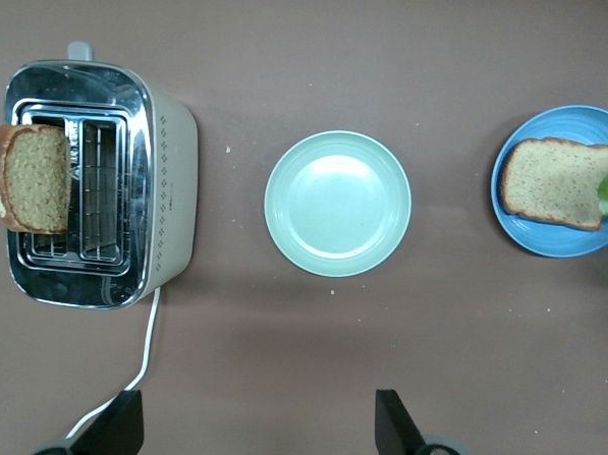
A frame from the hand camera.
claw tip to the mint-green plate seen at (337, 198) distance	423 millimeters
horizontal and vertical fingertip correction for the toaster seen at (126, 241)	154 millimeters left, 48 millimeters up
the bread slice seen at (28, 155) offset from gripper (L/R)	233 millimeters left
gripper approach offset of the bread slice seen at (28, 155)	216 millimeters
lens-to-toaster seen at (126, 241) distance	406 millimeters
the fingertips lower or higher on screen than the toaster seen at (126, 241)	lower
